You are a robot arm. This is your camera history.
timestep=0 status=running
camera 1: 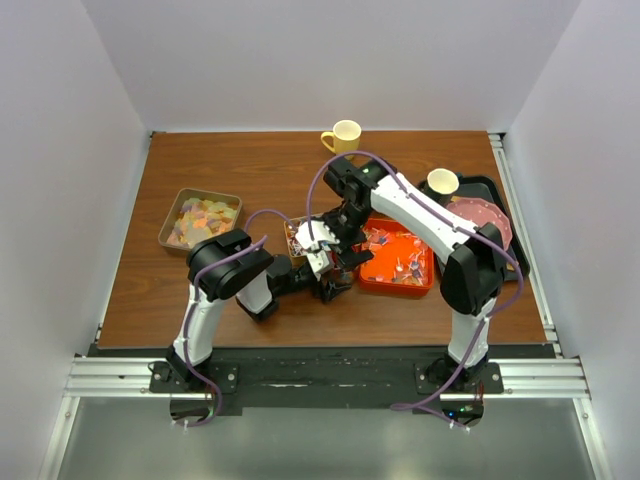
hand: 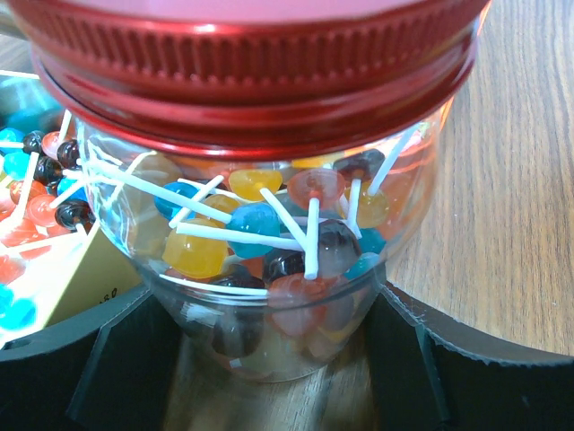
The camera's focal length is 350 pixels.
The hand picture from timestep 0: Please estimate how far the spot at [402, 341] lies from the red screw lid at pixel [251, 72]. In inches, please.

approx 3.1 inches

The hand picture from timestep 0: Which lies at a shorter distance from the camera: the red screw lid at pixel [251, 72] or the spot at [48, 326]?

The red screw lid at pixel [251, 72] is closer.

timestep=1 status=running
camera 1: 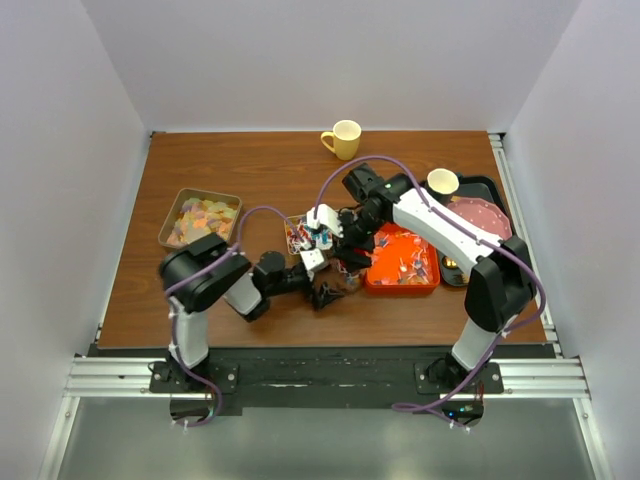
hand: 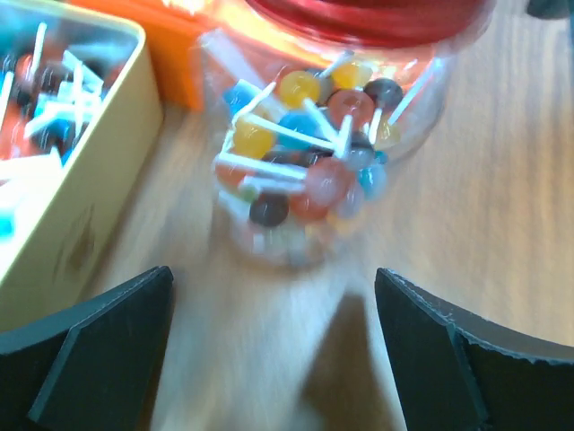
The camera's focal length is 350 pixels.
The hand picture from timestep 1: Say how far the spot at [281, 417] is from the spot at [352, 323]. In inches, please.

~1.9 inches

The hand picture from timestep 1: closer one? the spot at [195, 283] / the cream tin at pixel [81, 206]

Should be the cream tin at pixel [81, 206].

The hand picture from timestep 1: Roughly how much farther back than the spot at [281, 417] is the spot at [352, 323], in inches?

0.9 inches behind.

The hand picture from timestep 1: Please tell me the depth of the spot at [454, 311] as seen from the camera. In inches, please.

The camera is 3.8 inches from the spot at [454, 311].

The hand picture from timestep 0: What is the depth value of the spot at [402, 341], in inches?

Close to 3.6 inches.

